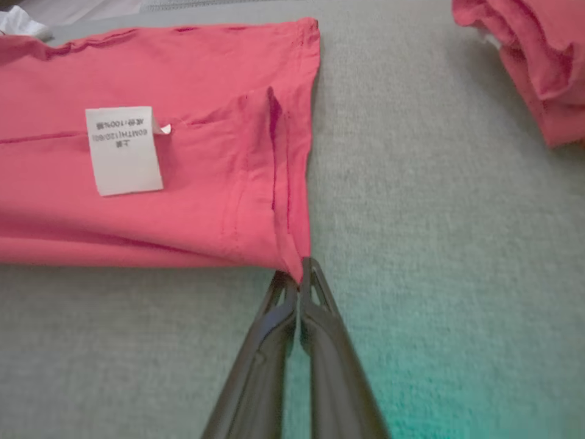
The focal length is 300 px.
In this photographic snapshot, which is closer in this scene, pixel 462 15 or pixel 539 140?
pixel 539 140

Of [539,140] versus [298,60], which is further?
[298,60]

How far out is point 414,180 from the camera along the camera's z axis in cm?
13.8

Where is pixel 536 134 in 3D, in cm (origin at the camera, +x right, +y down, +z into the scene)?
(12.4, -4.3, 15.2)

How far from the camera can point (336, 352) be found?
6.5cm

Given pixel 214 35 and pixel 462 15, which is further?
pixel 214 35

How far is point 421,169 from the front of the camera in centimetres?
14.2

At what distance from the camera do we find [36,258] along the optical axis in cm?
12.2

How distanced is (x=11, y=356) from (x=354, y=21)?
301mm

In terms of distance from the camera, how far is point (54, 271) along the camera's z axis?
0.415ft

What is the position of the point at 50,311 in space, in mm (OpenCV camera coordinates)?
(-98, 37, 117)

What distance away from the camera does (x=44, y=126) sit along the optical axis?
0.602ft

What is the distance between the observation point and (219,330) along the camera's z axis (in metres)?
0.108

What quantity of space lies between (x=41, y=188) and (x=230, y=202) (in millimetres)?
98

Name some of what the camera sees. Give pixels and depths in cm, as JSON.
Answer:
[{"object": "garment", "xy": [27, 201], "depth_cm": 13.8}]

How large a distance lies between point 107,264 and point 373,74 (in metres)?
0.181

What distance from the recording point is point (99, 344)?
4.28 inches

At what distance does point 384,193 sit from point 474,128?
67 millimetres
